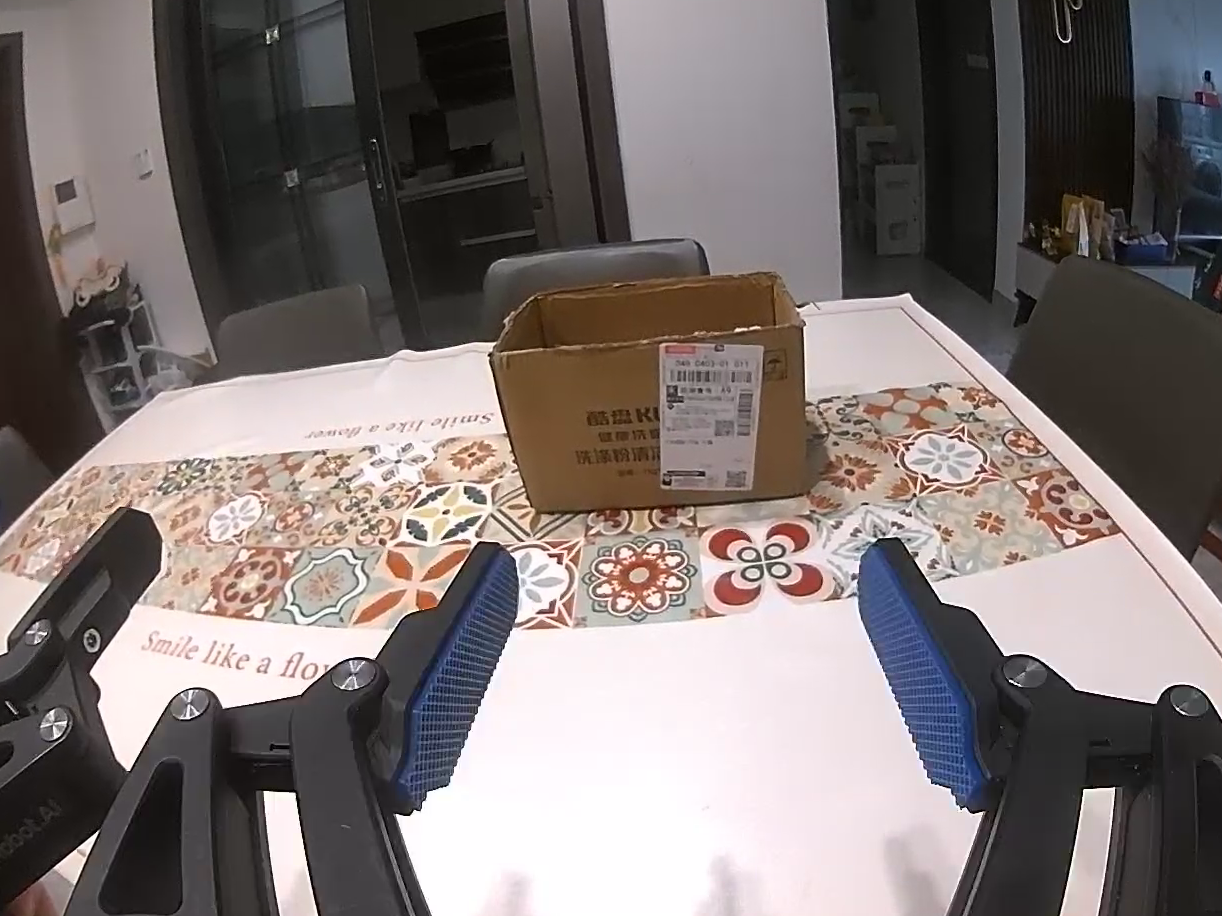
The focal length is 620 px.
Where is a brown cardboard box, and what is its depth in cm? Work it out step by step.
Position in the image: (574, 358)
Opposite edges: (500, 403), (803, 383)
Span in the image = sqrt((803 - 500)^2 + (403 - 383)^2) = 304 px
Actual span ≈ 22.8 cm
Depth = focal length * actual span / span in the image = 620 * 22.8 / 304 = 46.5 cm
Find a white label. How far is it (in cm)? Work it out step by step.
Position in the image: (707, 380)
Opposite edges: (660, 414), (758, 418)
Span in the image = sqrt((758 - 660)^2 + (418 - 414)^2) = 98 px
Actual span ≈ 7.3 cm
Depth = focal length * actual span / span in the image = 620 * 7.3 / 98 = 46.2 cm
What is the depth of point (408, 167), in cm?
356.6
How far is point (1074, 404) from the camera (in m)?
0.58
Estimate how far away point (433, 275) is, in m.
3.53
